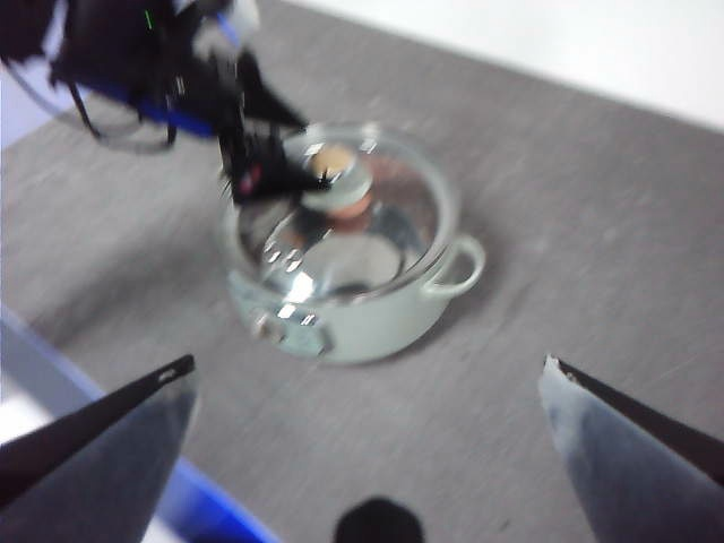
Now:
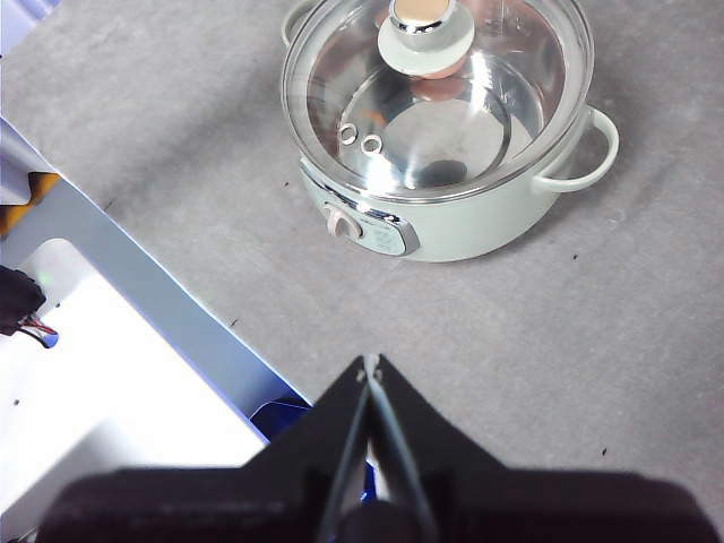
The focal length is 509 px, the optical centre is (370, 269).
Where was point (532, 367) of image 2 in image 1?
[437, 453]
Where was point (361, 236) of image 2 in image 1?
[282, 340]
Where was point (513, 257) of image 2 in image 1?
[415, 358]
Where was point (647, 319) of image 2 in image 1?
[527, 405]
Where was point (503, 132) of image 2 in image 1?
[399, 259]
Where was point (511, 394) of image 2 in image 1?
[421, 480]
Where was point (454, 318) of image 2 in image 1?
[367, 414]
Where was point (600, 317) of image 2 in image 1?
[489, 405]
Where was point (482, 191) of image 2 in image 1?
[383, 295]
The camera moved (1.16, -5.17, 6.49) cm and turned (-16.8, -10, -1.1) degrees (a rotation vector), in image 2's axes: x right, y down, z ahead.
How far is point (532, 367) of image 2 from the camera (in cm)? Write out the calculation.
Match in image 1: (437, 453)
Lens distortion: small
Corrected for the turn = (437, 453) rotated by (16.8, 10, 1.1) degrees = (522, 302)
Parallax in y = 302 - 367 = -65 px
Pixels from centre = 302 - 269 = 33 px
Depth = (focal length * move down - pixels from centre * move ahead) / parallax = (509 * (-5.17) - 33 * 6.49) / (-65) = (-2631.53 - 214.17) / (-65) = -2845.7 / (-65) = 43.8 cm
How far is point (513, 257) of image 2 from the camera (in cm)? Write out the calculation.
Match in image 1: (415, 358)
Lens distortion: small
Corrected for the turn = (415, 358) rotated by (16.8, 10, 1.1) degrees = (506, 209)
Parallax in y = 209 - 257 = -48 px
Pixels from centre = 209 - 269 = -60 px
Depth = (focal length * move down - pixels from centre * move ahead) / parallax = (509 * (-5.17) - (-60) * 6.49) / (-48) = (-2631.53 - (-389.4)) / (-48) = -2242.13 / (-48) = 46.7 cm
